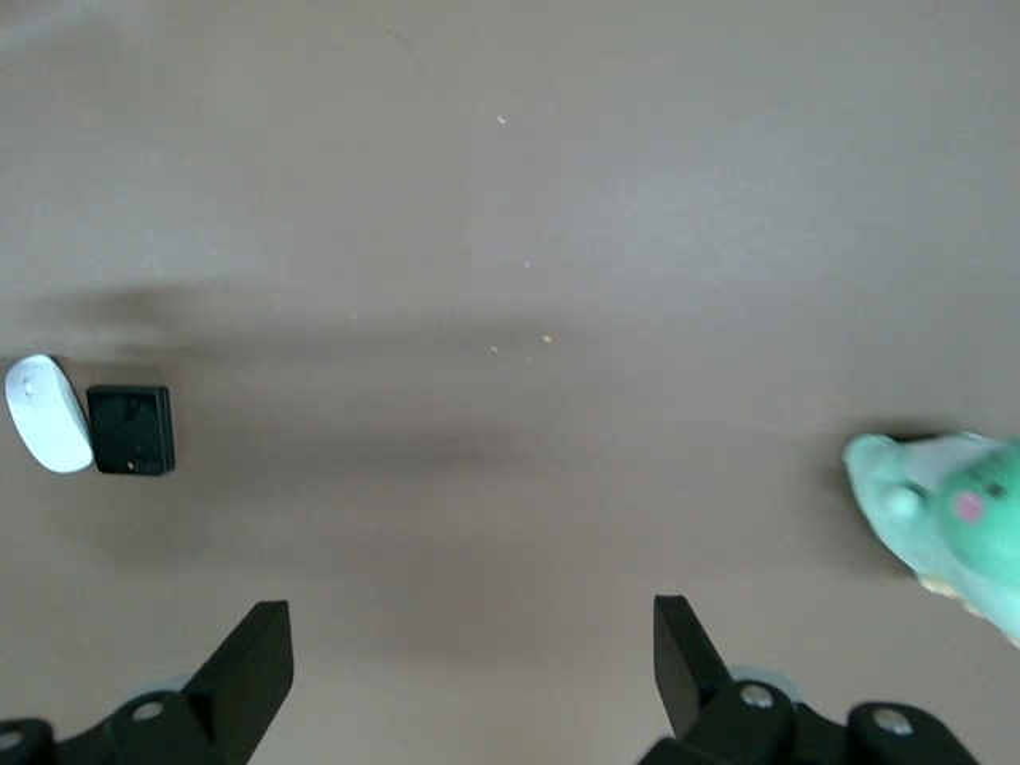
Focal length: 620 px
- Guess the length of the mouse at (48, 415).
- Probably 11.1 centimeters.
